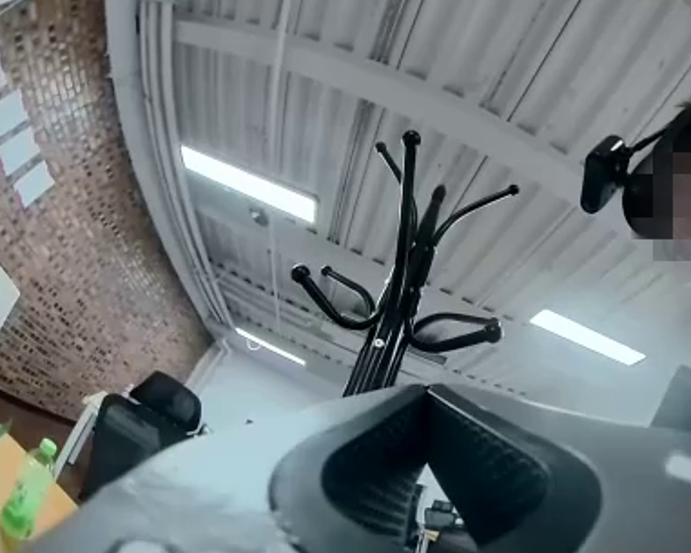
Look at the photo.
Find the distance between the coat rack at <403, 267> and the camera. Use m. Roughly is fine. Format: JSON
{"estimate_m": 0.3}
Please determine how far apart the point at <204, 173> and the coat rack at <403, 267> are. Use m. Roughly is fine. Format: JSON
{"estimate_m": 2.1}
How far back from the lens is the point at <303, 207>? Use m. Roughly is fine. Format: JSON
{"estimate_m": 1.7}
